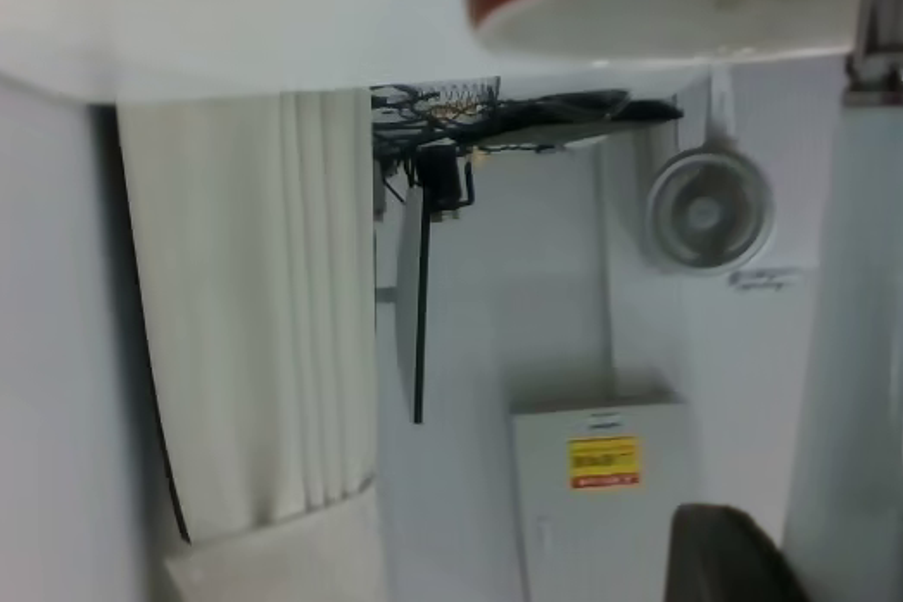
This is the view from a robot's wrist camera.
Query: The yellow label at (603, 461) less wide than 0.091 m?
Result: no
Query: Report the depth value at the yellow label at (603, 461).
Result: 355.9 cm
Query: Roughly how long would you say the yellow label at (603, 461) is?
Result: 24.1 cm
